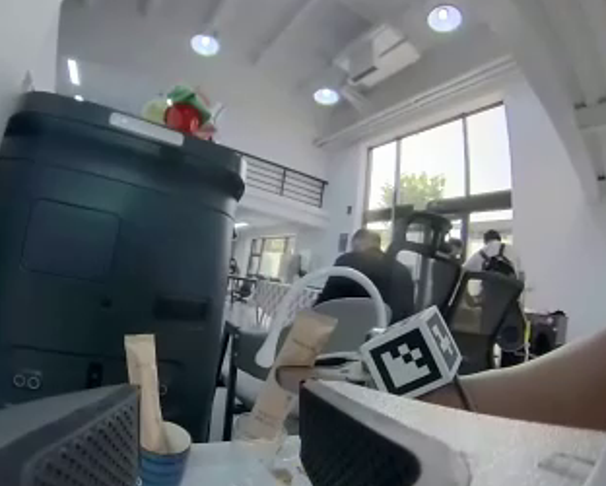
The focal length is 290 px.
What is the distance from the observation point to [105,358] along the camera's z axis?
1.364 ft

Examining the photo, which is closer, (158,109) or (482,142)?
(158,109)

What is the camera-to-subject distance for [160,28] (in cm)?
437.9

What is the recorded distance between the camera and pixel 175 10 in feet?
13.655

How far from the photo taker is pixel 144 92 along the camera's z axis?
489.5 cm

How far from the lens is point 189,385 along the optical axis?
532mm

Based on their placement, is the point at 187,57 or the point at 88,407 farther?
the point at 187,57

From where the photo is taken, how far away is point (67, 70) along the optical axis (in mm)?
3964

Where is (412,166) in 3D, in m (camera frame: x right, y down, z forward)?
(2.321, -1.566, 6.084)

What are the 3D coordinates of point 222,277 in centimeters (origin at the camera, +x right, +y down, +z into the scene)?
(-17.0, 7.4, 60.7)

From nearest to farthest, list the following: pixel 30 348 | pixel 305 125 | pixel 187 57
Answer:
pixel 30 348, pixel 187 57, pixel 305 125

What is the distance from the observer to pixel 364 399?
0.081 m

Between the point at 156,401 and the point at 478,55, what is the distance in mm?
5917

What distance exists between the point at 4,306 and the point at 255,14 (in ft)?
19.359

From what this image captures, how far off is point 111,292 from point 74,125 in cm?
29.1

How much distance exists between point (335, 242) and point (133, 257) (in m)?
6.693

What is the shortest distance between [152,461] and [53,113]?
512 mm

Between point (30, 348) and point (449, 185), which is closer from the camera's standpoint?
point (30, 348)

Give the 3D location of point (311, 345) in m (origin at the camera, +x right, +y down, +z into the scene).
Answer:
(0.013, 0.120, 0.341)

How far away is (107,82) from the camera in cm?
449.9

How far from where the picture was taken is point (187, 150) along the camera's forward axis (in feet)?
1.527

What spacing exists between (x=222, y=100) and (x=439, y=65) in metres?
4.265

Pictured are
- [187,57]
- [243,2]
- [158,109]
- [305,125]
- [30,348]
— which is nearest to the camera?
[30,348]
